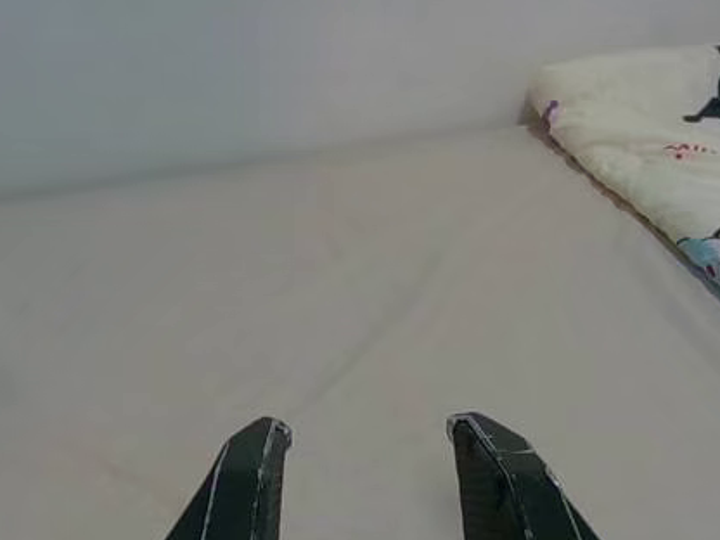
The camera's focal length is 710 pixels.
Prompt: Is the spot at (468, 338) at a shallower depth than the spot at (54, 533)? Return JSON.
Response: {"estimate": false}

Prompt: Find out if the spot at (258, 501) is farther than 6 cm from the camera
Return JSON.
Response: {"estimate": true}

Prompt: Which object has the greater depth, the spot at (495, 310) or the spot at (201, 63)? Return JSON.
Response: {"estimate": "spot at (201, 63)"}

